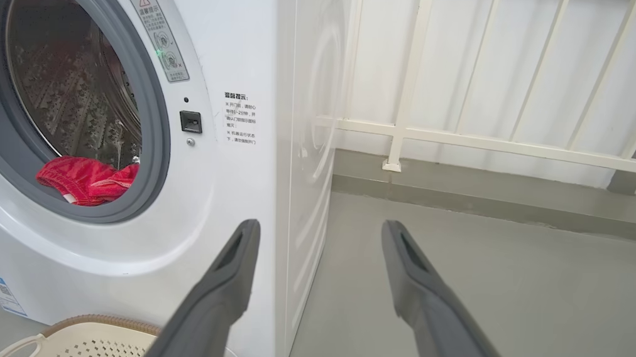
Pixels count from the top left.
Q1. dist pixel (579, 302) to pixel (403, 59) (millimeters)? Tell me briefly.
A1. The direct distance between pixel (579, 302) and pixel (403, 59) works out to 814 mm.

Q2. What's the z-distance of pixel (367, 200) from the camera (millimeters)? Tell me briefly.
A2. The range from the camera to pixel (367, 200) is 1026 mm.

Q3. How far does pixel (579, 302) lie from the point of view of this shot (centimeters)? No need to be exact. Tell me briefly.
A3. Pixel (579, 302) appears at a camera distance of 71 cm.

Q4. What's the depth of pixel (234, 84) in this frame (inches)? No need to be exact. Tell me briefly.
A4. The z-distance from the camera to pixel (234, 84) is 10 in.

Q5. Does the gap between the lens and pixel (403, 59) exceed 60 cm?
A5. yes

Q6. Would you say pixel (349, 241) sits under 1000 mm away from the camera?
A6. yes

